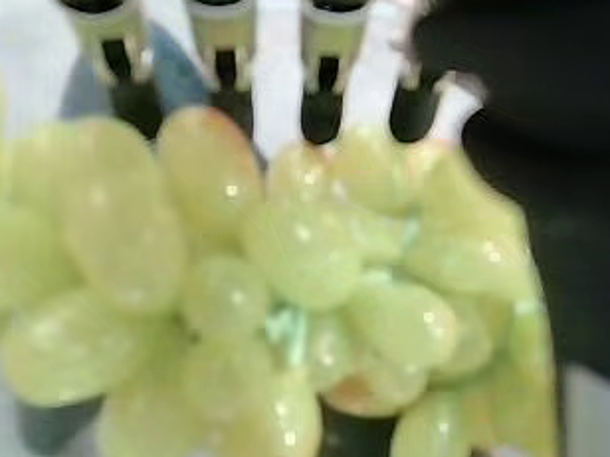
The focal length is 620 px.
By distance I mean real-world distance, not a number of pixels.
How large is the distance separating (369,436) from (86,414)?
6.8 cm

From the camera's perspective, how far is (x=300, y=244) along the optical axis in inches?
4.05

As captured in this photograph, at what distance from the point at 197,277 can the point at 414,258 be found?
45 mm

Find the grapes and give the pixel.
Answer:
(206, 272)

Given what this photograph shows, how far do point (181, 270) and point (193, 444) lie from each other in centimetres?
3.1

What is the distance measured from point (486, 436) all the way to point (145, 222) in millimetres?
84

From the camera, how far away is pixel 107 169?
99mm

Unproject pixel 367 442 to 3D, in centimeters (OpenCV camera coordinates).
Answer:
(1.5, 5.3, 14.9)

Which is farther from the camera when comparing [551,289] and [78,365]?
[78,365]

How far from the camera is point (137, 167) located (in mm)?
101

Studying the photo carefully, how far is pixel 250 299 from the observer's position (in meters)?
0.103

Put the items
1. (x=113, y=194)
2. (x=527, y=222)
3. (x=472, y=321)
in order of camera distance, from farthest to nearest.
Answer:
1. (x=472, y=321)
2. (x=113, y=194)
3. (x=527, y=222)

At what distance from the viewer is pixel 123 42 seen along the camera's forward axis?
105mm

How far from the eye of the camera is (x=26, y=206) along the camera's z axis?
4.35 inches

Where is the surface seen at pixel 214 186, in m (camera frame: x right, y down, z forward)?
(-0.015, -0.007, 0.102)

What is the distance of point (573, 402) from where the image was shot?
7.6 centimetres

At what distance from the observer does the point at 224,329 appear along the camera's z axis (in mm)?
103

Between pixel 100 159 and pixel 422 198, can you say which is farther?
pixel 422 198
